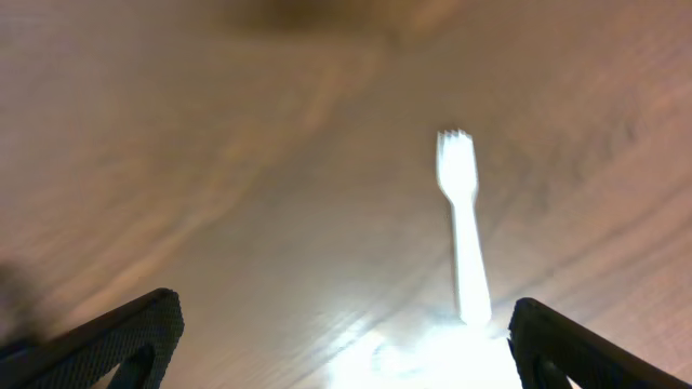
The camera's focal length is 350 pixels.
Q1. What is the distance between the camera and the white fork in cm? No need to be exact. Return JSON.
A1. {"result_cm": 29}

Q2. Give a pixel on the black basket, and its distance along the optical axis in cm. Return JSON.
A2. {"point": null, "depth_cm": null}

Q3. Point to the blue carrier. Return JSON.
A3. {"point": null}

